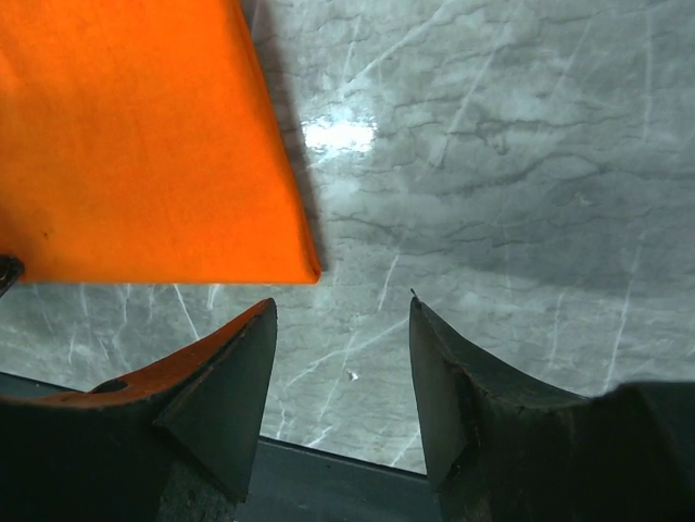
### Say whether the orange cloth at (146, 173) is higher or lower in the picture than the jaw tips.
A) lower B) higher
B)

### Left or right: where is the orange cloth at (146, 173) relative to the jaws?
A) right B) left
B)

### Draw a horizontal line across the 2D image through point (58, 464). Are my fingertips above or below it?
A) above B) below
A)

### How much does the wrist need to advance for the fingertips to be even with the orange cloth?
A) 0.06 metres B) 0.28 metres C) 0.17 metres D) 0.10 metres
A)

